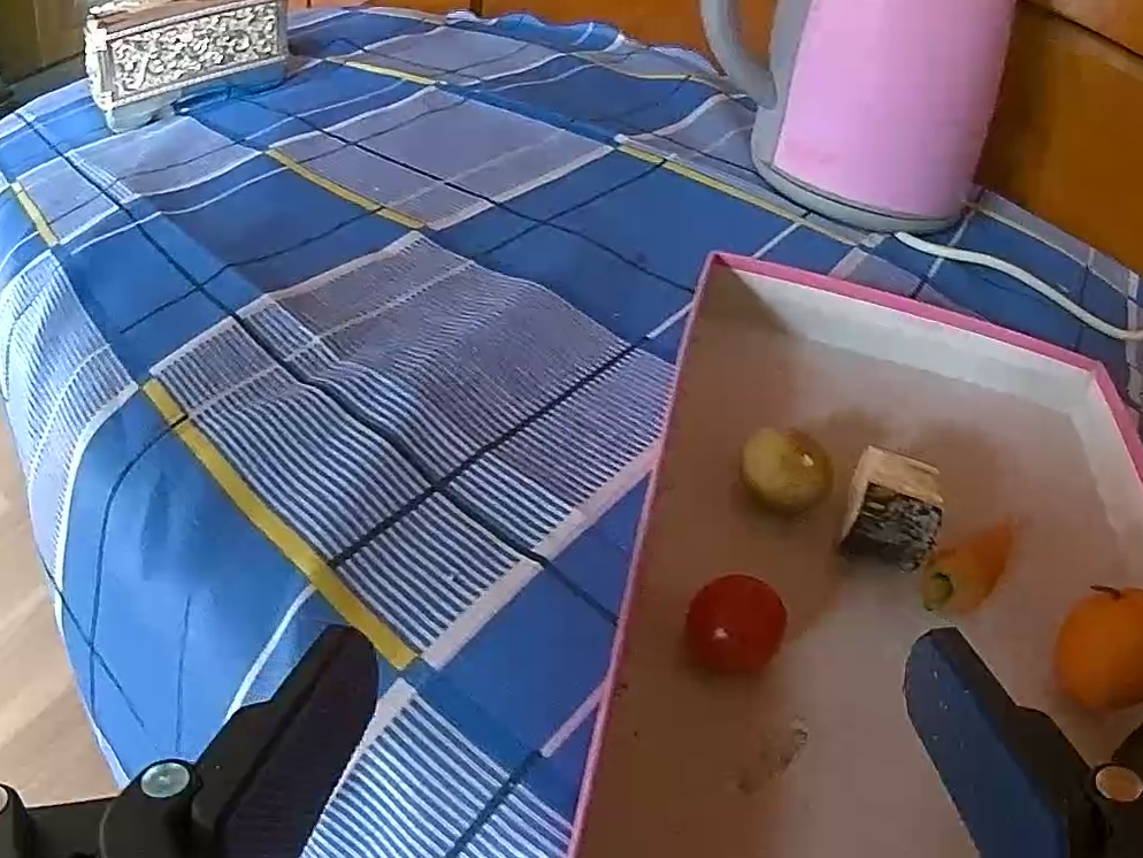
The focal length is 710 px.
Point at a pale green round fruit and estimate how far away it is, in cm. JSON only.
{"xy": [784, 472], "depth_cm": 20.6}
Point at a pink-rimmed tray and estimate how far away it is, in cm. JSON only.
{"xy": [885, 311], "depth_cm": 27.7}
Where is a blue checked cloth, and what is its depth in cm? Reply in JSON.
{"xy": [371, 273], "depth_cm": 29.4}
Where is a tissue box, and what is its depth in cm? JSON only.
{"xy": [183, 47], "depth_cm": 40.5}
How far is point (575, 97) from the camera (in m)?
0.49
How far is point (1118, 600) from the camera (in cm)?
16.6
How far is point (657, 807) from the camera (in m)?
0.15
